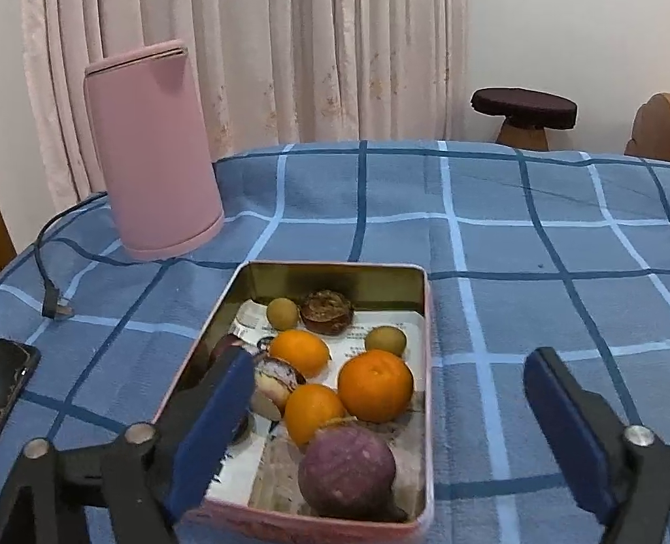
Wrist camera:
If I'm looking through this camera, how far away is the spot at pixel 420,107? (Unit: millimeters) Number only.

2095

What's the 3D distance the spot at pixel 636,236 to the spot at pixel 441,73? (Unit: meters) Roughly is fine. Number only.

2.09

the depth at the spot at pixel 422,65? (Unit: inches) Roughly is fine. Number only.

78

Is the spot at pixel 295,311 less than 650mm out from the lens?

Yes.

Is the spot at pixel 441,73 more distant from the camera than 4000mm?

No.

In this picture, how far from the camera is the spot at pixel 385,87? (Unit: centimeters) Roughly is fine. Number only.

175

